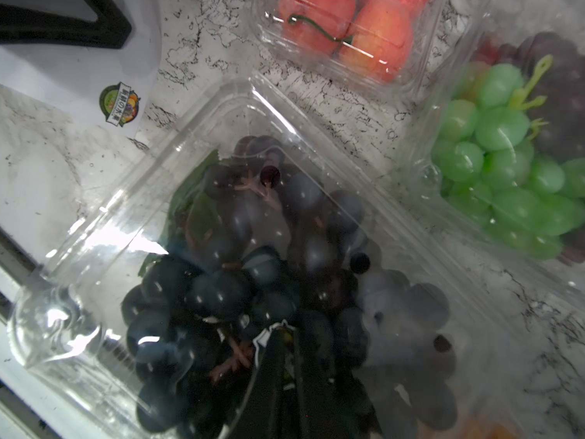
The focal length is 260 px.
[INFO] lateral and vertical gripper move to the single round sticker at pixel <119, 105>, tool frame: 108 millimetres left, then 64 millimetres up.
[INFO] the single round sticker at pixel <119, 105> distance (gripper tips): 164 millimetres.
